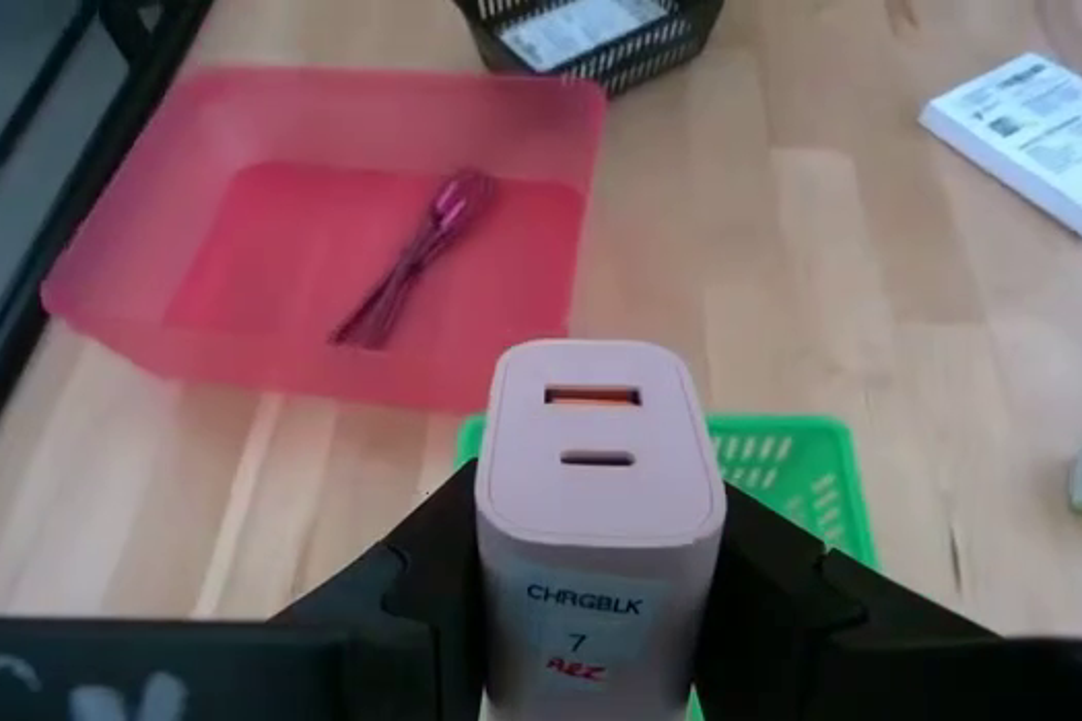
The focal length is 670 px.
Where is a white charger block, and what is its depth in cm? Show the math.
Pixel: (602, 505)
Endpoints: (479, 540), (718, 540)
Apparent size = 718 − 479 = 239 px
Physical size ≈ 2.5 cm
Depth = focal length × physical size / apparent size = 670 × 2.5 / 239 = 7.0 cm
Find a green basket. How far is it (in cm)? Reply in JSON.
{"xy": [786, 456], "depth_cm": 27.4}
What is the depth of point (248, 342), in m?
0.293
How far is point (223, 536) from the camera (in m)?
0.314
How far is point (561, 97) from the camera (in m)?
0.368
